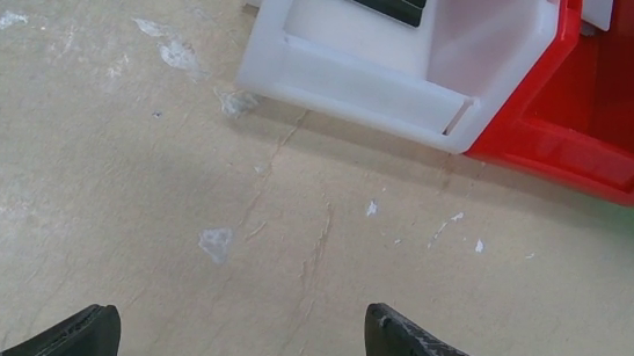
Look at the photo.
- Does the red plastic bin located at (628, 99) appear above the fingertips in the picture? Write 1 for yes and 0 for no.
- 1.
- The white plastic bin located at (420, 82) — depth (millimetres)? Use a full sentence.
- The distance between the lens and the white plastic bin located at (420, 82) is 222 mm.
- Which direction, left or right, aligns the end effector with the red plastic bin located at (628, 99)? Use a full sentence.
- In the photo, the red plastic bin located at (628, 99) is found to the right of the gripper.
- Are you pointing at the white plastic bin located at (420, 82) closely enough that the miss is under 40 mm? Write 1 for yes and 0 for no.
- 0
